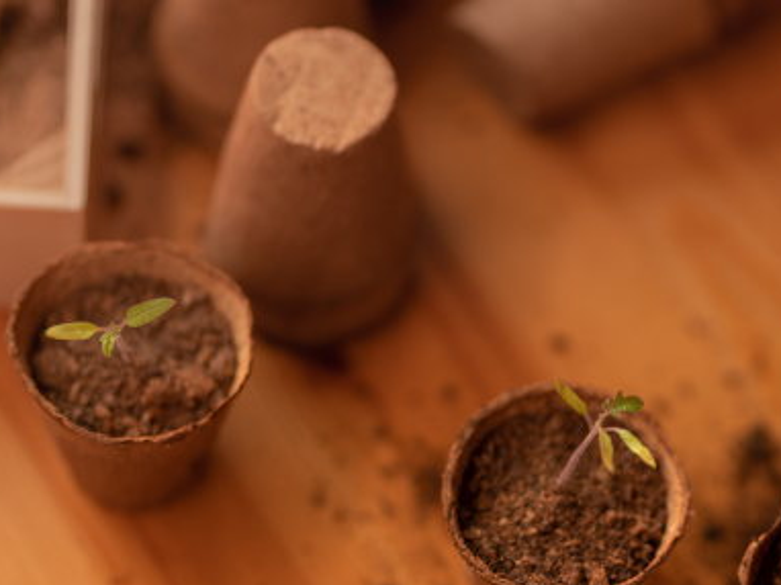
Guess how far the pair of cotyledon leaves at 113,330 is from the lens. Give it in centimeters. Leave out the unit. 48.4
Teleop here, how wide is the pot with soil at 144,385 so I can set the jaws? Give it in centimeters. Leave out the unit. 6.8
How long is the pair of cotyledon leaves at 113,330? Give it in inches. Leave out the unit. 1.4
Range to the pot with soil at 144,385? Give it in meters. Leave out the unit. 0.502
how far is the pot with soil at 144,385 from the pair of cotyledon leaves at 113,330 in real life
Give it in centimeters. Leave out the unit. 2.4
